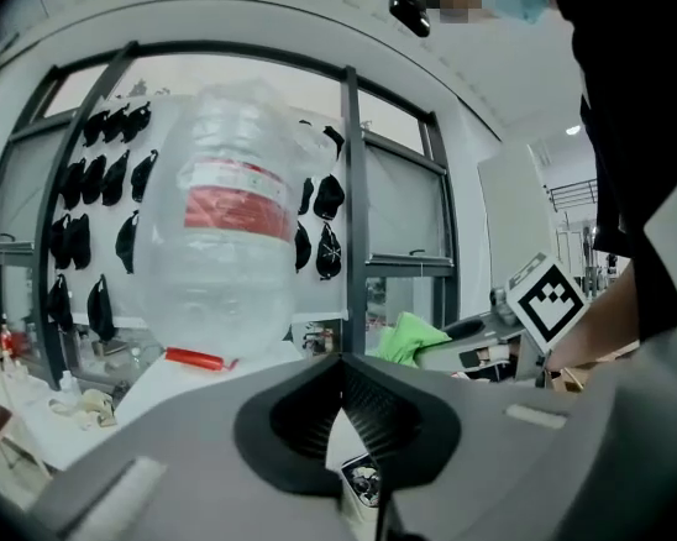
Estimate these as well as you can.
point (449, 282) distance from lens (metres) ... 1.346
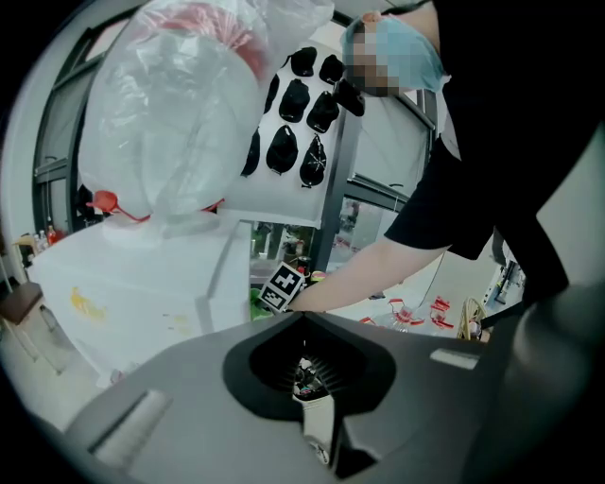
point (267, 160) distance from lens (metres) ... 0.632
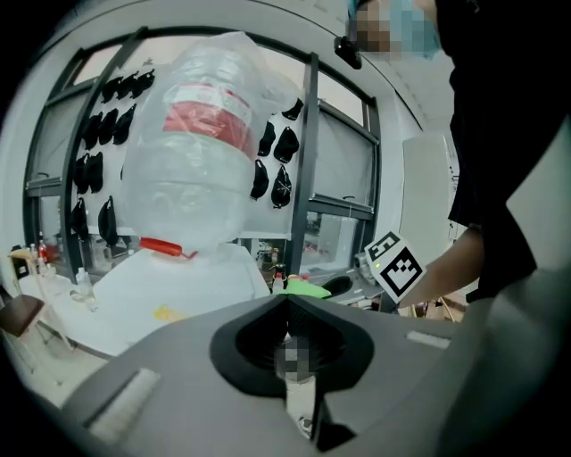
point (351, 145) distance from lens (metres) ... 1.035
